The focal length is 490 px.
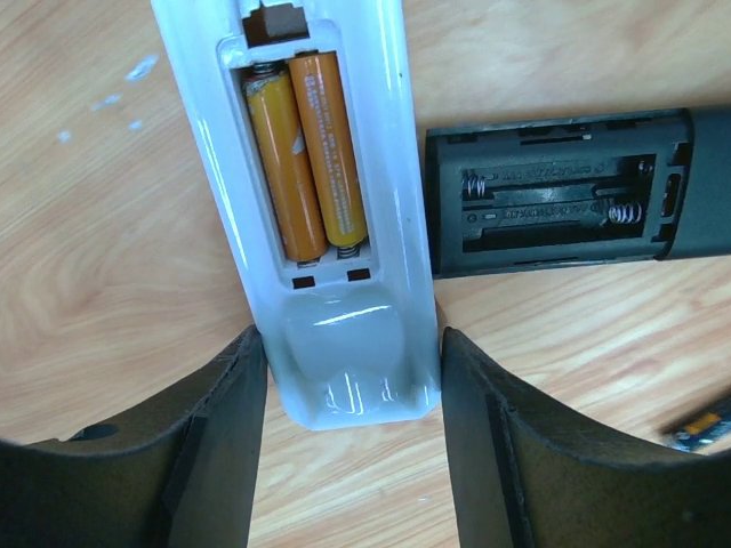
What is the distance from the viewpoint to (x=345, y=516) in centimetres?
19.4

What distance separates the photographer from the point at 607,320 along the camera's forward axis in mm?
155

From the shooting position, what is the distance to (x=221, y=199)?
0.372 feet

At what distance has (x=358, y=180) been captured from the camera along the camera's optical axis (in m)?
0.113

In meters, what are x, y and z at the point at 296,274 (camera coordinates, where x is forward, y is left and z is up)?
(0.122, 0.017, 0.000)

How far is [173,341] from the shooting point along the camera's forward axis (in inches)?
5.94

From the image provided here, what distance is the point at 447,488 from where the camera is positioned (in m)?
0.188

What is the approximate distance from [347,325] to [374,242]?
0.024 metres

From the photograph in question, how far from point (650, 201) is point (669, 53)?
3.5cm

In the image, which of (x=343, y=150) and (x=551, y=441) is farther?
(x=343, y=150)

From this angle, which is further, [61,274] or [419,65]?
[61,274]

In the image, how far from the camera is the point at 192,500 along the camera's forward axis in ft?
0.243

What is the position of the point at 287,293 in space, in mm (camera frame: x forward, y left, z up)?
(124, 20, -5)

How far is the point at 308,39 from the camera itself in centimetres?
9.7

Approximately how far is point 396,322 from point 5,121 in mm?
109

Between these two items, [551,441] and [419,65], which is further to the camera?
[419,65]

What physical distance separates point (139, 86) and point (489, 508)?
0.120m
